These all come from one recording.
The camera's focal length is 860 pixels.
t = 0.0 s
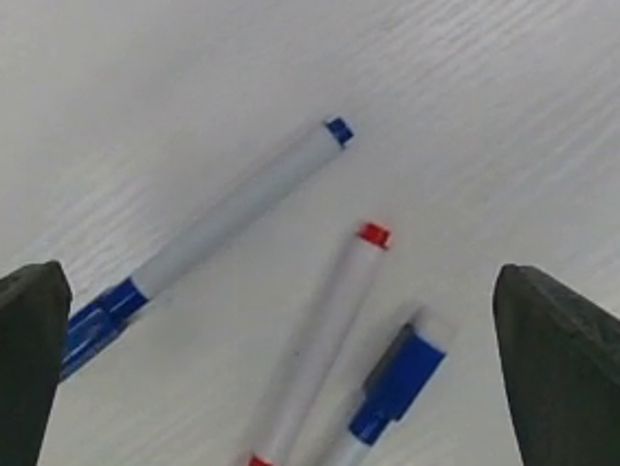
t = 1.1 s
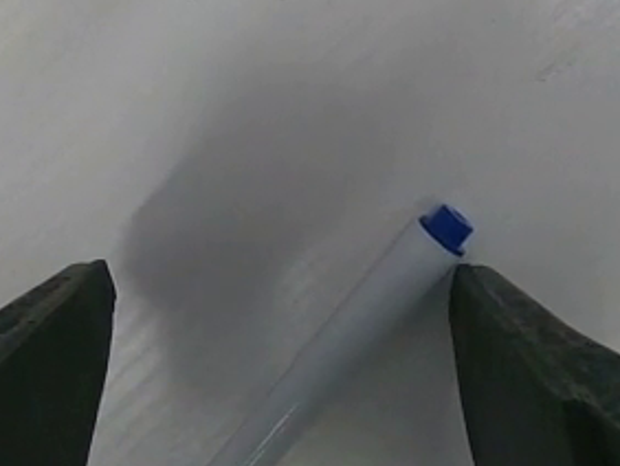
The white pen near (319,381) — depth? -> Somewhere near 156 millimetres.
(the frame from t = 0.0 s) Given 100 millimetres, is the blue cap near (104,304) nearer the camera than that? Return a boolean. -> false
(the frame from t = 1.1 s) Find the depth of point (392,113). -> Somewhere near 145 millimetres.
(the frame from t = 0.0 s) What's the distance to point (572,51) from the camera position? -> The depth is 233 millimetres.
